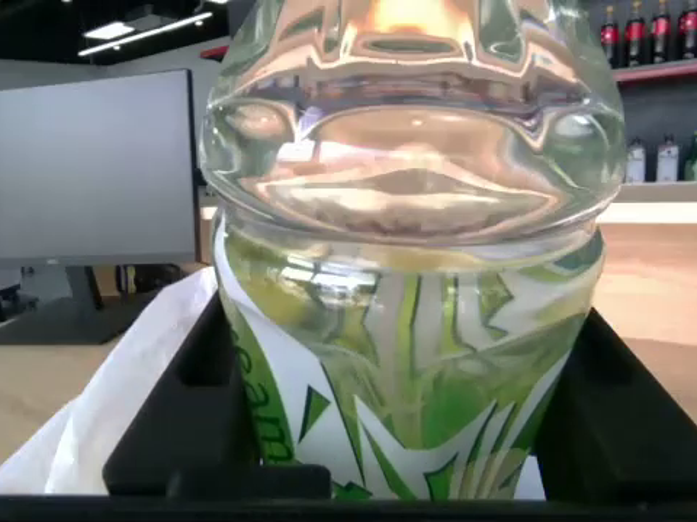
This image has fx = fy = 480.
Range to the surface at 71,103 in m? 0.721 meters
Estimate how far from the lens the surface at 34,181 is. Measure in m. 0.750 meters
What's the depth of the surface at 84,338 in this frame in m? 0.693 meters
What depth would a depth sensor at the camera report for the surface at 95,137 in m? 0.723 meters
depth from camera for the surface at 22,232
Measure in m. 0.758 meters
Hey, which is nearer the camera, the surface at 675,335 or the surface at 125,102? the surface at 675,335
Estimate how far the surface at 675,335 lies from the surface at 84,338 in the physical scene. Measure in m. 0.758 meters
